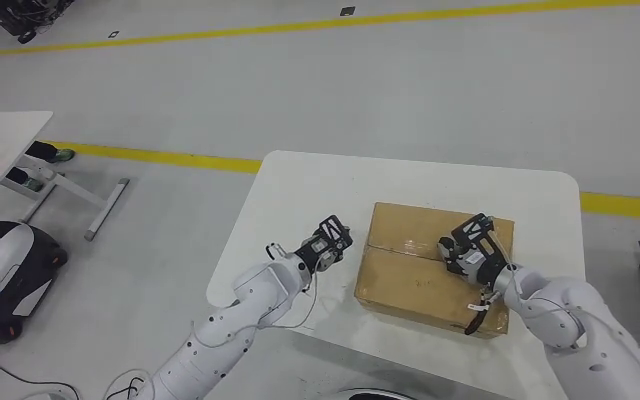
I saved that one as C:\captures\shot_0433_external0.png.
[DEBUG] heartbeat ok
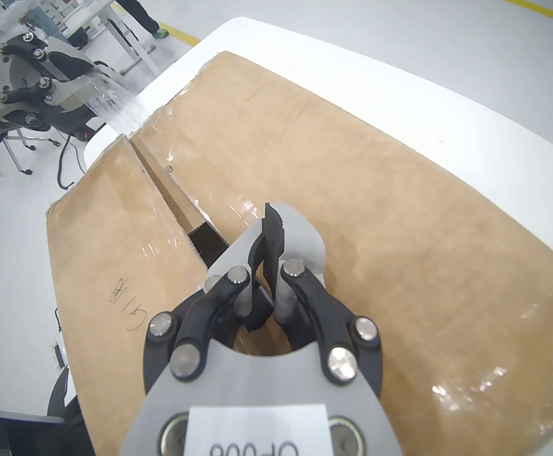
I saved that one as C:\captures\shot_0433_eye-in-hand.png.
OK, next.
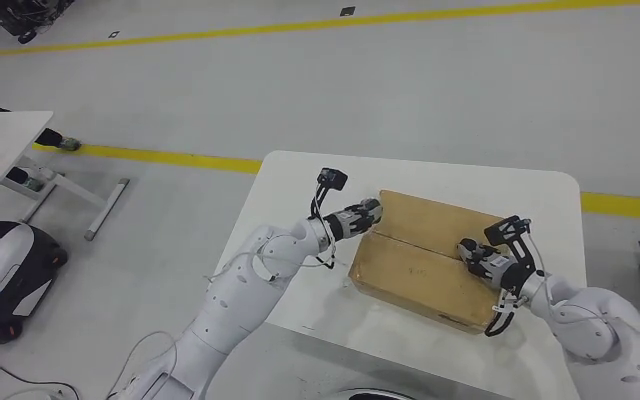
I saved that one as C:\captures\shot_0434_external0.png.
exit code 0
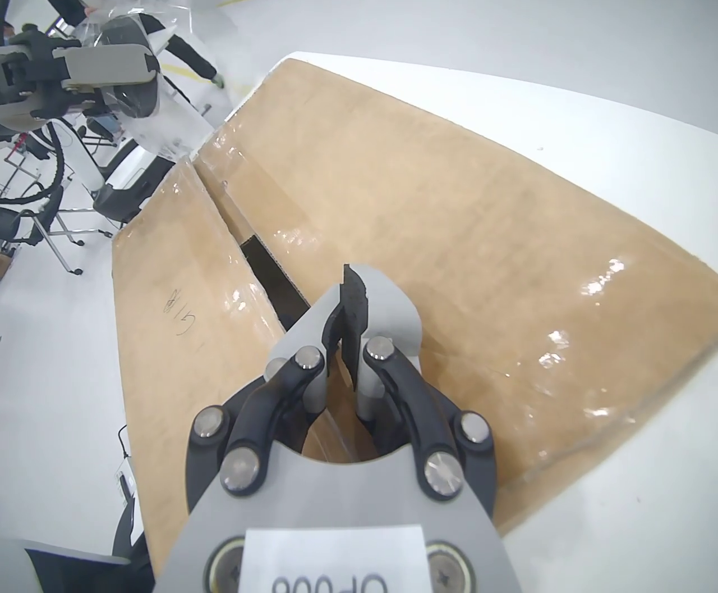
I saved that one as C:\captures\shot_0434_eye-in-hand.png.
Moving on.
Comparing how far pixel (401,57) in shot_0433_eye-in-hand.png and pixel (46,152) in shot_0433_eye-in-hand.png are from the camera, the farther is pixel (46,152) in shot_0433_eye-in-hand.png.
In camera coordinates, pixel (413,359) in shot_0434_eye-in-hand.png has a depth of 9.2 cm.
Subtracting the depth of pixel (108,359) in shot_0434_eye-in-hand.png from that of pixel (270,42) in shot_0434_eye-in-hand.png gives 57.2 cm.
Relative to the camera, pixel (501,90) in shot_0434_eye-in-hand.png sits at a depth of 30.3 cm.
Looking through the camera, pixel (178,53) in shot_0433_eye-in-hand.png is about 176.7 cm away.
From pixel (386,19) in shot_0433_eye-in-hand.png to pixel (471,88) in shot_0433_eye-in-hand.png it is 75.3 cm.
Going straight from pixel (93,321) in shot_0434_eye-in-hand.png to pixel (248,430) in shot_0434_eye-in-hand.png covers 244.0 cm.
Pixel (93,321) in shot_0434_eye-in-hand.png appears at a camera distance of 179.8 cm.
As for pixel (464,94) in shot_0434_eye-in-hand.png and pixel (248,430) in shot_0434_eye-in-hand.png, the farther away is pixel (464,94) in shot_0434_eye-in-hand.png.
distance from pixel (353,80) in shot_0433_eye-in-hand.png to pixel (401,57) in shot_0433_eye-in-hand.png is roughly 116.5 cm
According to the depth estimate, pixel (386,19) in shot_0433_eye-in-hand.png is 118.7 cm from the camera.
